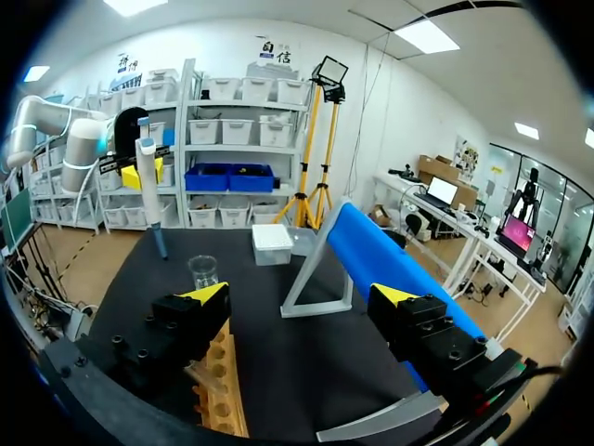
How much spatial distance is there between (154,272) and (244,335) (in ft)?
1.040

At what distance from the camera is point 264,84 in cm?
143.9

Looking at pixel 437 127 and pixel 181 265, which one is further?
pixel 437 127

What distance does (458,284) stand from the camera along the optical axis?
4.004 ft

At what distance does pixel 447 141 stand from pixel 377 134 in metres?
1.773

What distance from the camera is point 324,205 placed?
2591mm

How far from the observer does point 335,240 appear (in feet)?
0.946

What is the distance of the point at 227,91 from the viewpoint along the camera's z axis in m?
1.431

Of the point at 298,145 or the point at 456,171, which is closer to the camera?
the point at 298,145

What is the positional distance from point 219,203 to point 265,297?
176.4 centimetres

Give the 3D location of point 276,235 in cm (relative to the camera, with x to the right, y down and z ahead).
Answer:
(-7.4, 5.2, 57.1)

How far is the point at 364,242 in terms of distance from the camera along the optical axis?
228mm

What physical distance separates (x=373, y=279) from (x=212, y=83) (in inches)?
76.89

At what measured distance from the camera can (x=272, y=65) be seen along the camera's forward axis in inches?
68.26

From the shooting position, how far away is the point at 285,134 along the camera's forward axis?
5.423 ft

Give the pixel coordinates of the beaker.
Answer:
(203, 268)

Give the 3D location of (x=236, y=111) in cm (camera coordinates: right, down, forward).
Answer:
(-69.8, -114.4, 180.5)

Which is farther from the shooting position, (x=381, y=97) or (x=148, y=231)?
(x=381, y=97)
